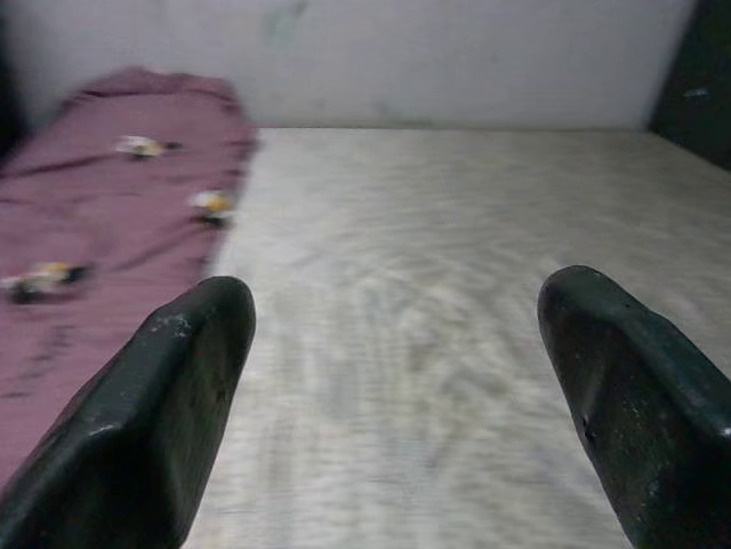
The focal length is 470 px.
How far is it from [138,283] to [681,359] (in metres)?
0.711

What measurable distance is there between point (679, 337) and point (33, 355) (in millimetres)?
654

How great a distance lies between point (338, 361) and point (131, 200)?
1.768 ft

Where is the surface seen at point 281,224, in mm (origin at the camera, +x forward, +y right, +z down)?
(869, -160, -91)

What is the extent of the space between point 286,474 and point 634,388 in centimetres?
45.9

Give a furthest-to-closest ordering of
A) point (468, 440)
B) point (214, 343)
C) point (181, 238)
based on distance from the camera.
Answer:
point (181, 238) → point (468, 440) → point (214, 343)

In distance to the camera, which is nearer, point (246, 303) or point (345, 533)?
point (246, 303)

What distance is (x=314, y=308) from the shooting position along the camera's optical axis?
0.681 metres

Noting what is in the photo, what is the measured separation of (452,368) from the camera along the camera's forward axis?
0.593m

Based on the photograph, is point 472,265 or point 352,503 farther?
point 472,265

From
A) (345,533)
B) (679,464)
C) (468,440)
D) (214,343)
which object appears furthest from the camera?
(468,440)

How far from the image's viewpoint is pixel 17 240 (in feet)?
2.509

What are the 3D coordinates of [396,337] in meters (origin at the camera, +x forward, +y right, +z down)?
(0.635, 0.040, 0.087)

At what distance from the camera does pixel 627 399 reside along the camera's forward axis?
0.231ft

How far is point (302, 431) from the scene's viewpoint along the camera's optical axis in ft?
1.676

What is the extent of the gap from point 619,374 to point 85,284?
2.419 ft

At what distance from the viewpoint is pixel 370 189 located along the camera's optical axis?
1.003m

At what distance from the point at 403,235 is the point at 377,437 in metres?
0.433

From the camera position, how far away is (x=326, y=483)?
0.463m

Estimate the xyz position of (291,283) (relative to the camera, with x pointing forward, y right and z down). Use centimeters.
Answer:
(72.9, -11.8, 1.4)

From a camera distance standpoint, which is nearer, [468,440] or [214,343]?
[214,343]

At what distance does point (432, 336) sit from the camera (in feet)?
2.098

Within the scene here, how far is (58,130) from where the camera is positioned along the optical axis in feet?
3.392
